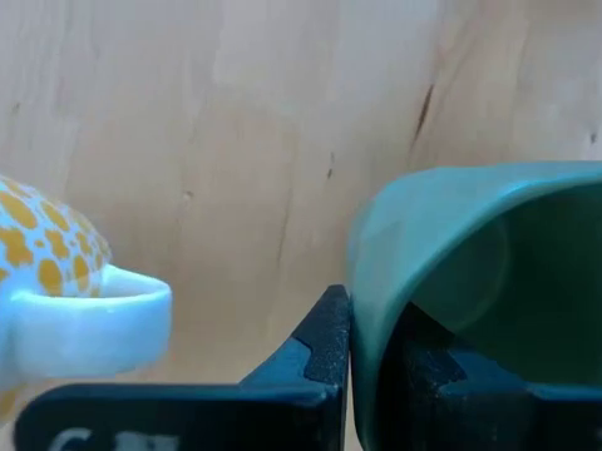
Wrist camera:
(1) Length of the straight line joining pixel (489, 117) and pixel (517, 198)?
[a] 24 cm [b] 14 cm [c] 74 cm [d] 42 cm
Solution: b
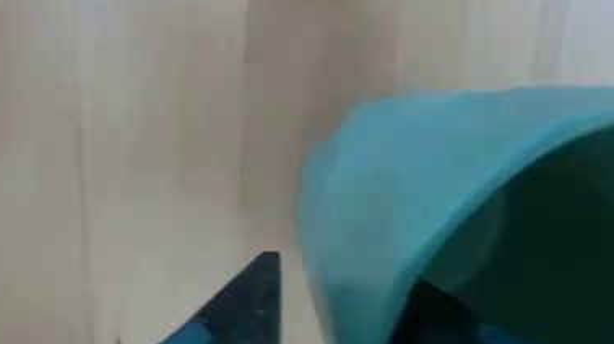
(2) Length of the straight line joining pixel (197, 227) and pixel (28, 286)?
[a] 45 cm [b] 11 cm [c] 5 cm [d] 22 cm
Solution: c
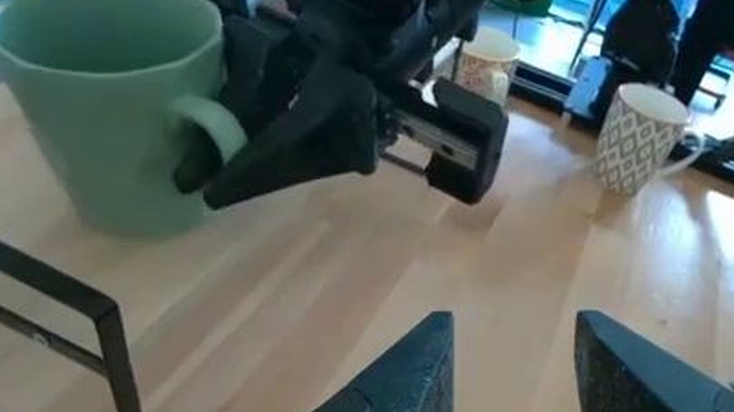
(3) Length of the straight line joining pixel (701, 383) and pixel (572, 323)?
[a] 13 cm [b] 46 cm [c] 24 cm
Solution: b
